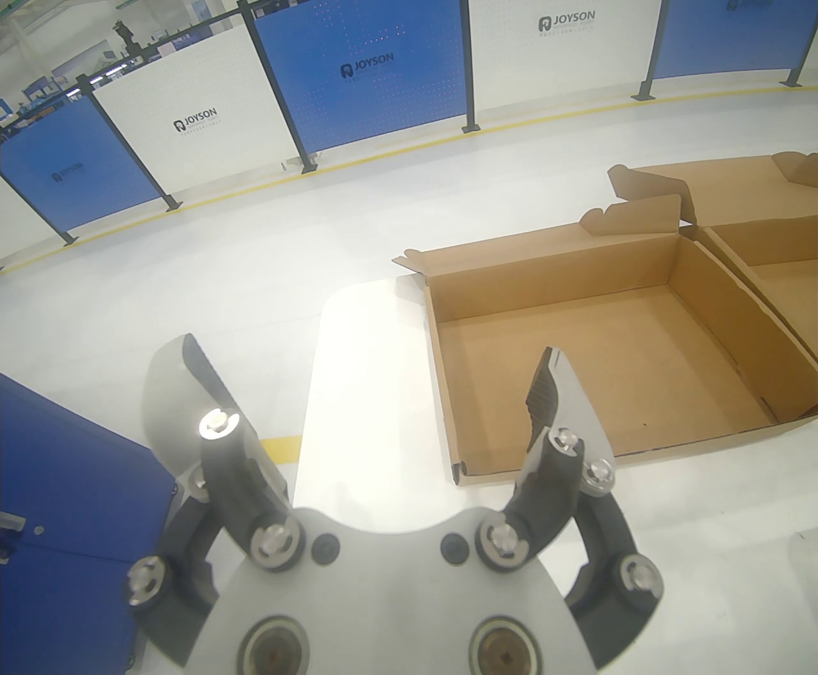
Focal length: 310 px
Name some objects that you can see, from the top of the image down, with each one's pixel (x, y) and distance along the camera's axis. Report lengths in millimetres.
white barrier panel: [523, 50]; 2226 mm
blue barrier panel: [346, 71]; 2295 mm
white barrier panel: [206, 110]; 2464 mm
open cardboard box: [666, 345]; 327 mm

